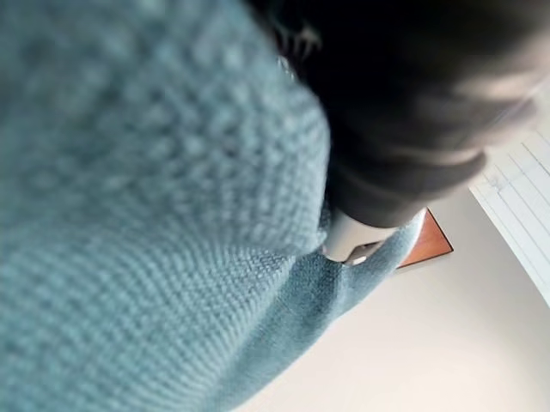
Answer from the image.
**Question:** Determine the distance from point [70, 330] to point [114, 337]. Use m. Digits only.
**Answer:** 0.010

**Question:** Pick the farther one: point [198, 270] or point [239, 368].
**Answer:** point [239, 368]

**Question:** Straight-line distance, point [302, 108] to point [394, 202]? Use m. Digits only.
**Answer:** 0.040

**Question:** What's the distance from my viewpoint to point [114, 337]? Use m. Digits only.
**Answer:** 0.061

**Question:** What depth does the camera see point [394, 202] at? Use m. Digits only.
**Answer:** 0.076

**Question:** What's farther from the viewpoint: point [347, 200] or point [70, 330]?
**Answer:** point [347, 200]

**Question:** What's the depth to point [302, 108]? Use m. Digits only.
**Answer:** 0.052

